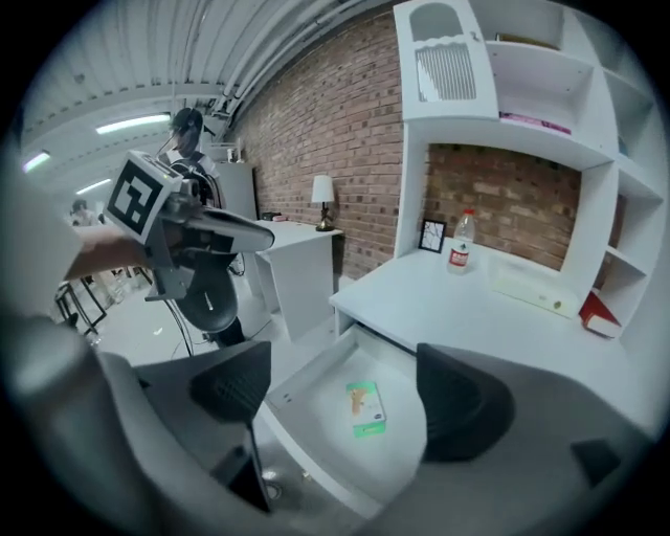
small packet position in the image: (x=365, y=409)
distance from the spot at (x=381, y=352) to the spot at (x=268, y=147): 2180 mm.
